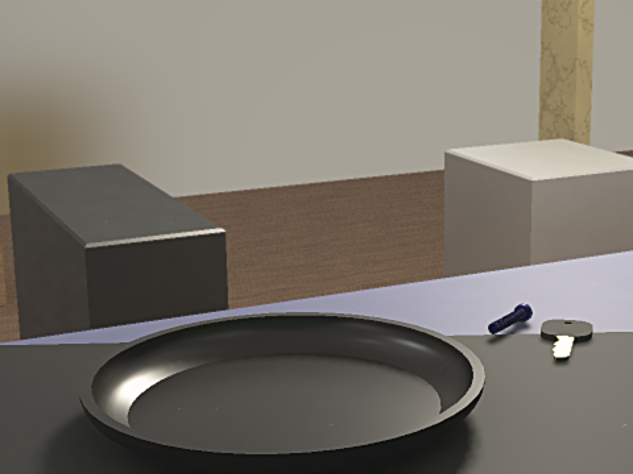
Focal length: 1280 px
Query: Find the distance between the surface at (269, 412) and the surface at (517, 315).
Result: approximately 16.8 cm
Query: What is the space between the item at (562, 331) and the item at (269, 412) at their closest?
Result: approximately 5.5 cm
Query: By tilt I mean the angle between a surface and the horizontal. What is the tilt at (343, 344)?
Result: approximately 31°
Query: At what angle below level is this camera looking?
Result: approximately 14°
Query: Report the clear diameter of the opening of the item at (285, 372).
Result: approximately 15.7 cm
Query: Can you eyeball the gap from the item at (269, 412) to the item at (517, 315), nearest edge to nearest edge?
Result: approximately 5.3 cm
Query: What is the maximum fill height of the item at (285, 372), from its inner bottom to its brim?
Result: approximately 1.4 cm
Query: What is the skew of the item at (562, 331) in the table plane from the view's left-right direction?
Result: approximately 74°
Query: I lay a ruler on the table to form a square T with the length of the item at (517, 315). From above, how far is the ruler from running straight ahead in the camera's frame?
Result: approximately 53°
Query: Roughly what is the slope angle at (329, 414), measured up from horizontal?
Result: approximately 0°
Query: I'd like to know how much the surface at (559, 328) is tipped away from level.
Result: approximately 0°
